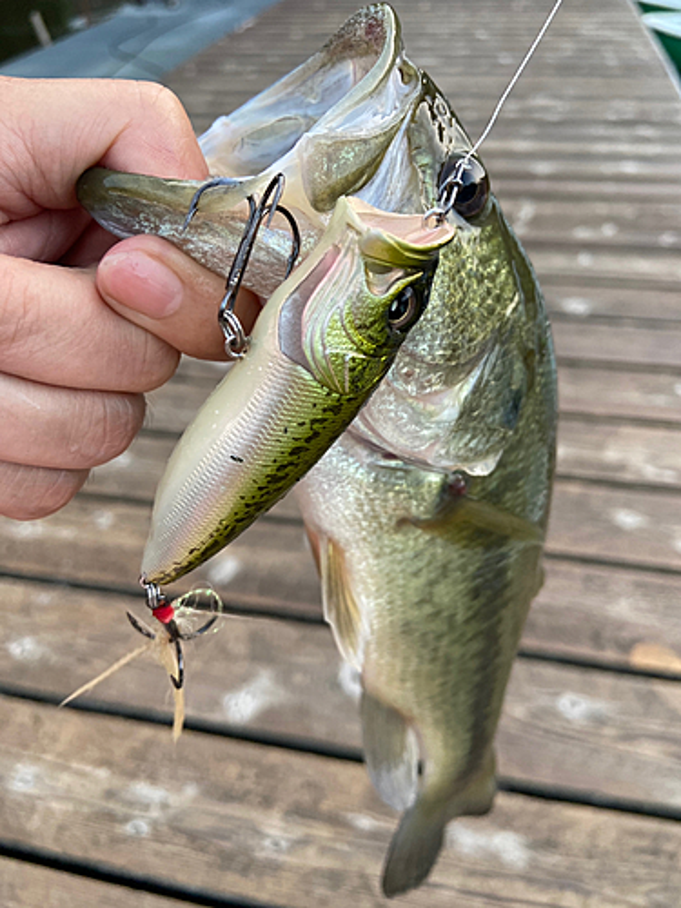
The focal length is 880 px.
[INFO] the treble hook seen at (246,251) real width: 1.7 centimeters.
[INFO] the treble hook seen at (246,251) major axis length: 2.7 centimeters.
